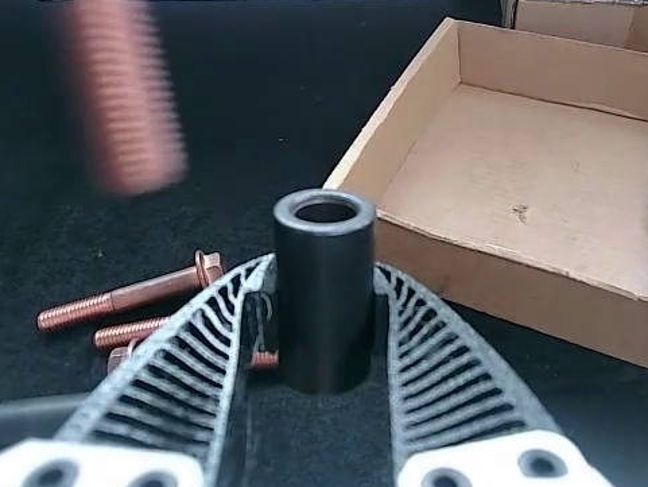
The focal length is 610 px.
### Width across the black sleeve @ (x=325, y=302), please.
About 1.9cm across.

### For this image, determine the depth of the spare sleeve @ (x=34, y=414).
I'd estimate 20.8cm.

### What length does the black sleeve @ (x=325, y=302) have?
Best guess, 4.0cm.

